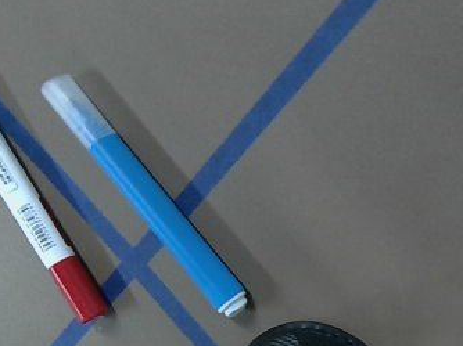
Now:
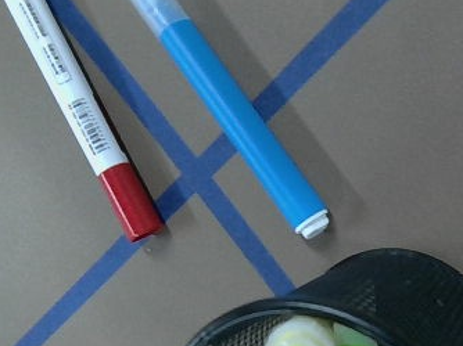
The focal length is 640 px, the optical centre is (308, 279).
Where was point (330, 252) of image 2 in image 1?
[252, 326]
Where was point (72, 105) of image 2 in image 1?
[21, 210]
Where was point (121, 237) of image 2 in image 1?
[73, 319]
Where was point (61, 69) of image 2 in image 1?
[9, 180]
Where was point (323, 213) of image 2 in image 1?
[242, 295]
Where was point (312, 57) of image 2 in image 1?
[220, 162]
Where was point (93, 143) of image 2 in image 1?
[41, 241]
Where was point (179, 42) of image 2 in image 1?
[106, 154]
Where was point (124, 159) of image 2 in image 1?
[70, 253]
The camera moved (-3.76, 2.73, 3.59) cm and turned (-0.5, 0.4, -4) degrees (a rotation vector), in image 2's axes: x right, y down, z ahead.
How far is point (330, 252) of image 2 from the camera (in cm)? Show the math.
Same point in image 1: (252, 326)
Lens distortion: small
Corrected for the turn = (252, 326) rotated by (0.5, -0.4, 4) degrees = (245, 316)
Disparity in x = 245 − 330 = -85 px
Pixels from centre = 245 − 308 = -63 px
Depth = (focal length × move right − pixels from centre × move ahead) ÷ disparity = (640 × (-3.76) − (-63) × 3.59) ÷ (-85) = (-2406.4 − (-226.17)) ÷ (-85) = -2180.23 ÷ (-85) = 25.6 cm
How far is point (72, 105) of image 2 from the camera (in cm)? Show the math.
Same point in image 1: (21, 210)
Lens distortion: small
Corrected for the turn = (21, 210) rotated by (0.5, -0.4, 4) degrees = (21, 184)
Disparity in y = 184 − 105 = 79 px
Pixels from centre = 184 − 279 = -95 px
Depth = (focal length × move down − pixels from centre × move ahead) ÷ disparity = (640 × 2.73 − (-95) × 3.59) ÷ 79 = (1747.2 − (-341.05)) ÷ 79 = 2088.25 ÷ 79 = 26.4 cm
